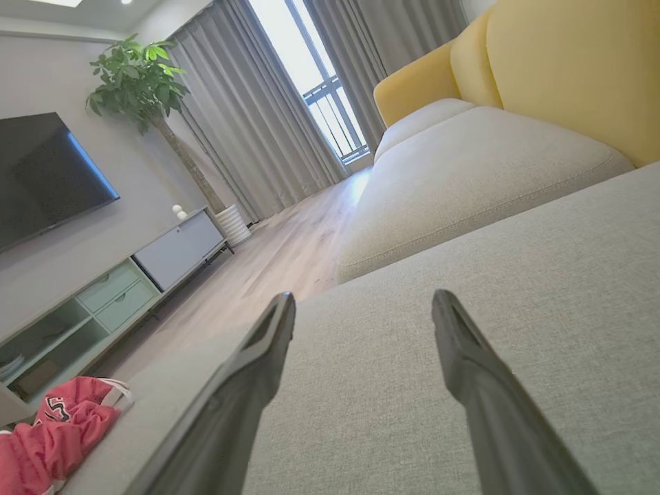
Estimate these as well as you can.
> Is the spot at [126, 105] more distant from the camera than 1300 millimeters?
Yes.
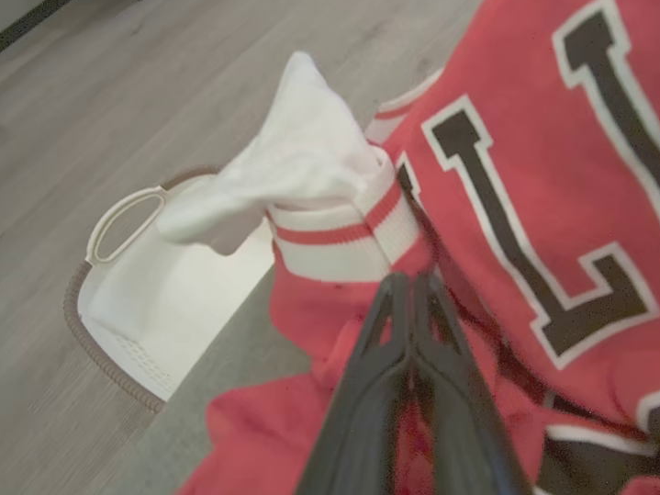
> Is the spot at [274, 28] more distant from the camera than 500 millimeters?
Yes.
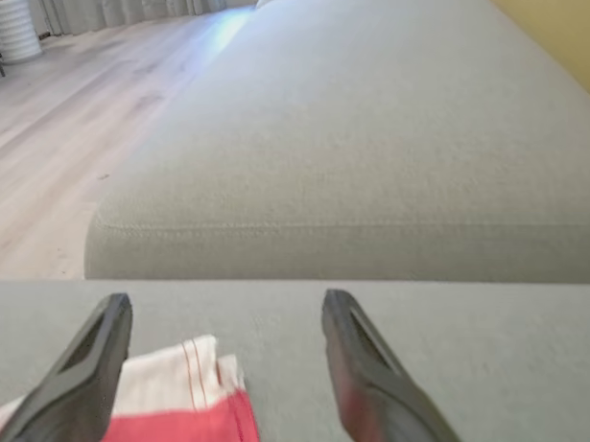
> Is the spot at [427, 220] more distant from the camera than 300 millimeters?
Yes.
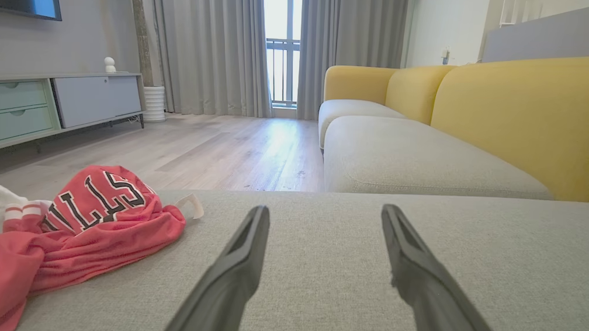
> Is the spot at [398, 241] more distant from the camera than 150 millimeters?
No.
